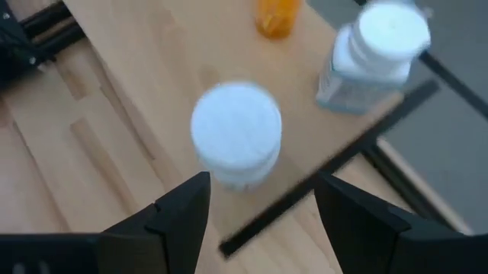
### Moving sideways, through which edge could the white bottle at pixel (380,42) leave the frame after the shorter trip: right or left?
Right

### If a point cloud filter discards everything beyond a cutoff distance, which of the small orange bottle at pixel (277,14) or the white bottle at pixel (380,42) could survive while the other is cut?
The white bottle

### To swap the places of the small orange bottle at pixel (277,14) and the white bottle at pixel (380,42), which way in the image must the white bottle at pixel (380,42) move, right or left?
Left

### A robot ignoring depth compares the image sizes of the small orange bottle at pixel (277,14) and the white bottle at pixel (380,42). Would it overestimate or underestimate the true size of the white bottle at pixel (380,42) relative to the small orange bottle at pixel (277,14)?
Overestimate

